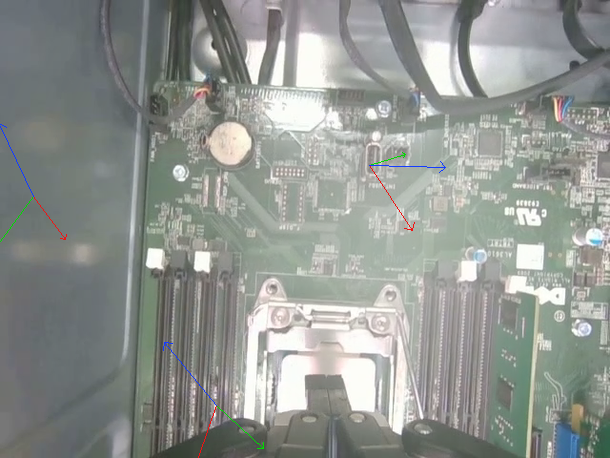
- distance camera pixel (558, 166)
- 17.0 cm
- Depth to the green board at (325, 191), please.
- 17.9 cm
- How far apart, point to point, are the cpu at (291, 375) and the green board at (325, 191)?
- 8.6 cm
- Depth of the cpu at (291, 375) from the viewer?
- 17.1 cm
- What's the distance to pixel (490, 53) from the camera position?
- 19.3 cm
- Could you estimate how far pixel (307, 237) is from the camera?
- 17.9 cm
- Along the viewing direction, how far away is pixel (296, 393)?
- 16.9 cm
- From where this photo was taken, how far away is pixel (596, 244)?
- 17.8 cm
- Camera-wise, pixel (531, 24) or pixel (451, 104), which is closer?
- pixel (451, 104)
